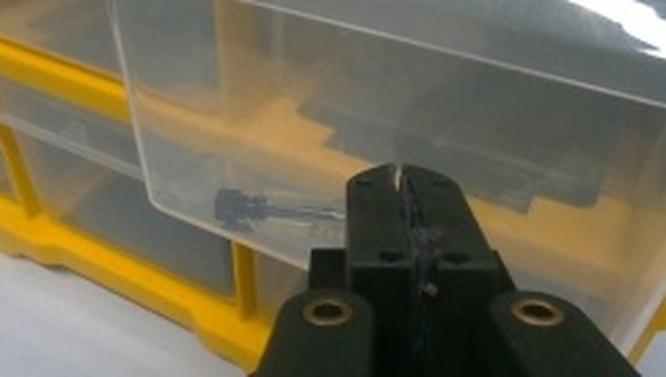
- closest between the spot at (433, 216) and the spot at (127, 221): The spot at (433, 216)
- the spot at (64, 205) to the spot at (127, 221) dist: 38 mm
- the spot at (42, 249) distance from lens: 277 mm
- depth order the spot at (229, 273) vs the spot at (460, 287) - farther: The spot at (229, 273)
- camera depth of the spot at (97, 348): 259 mm
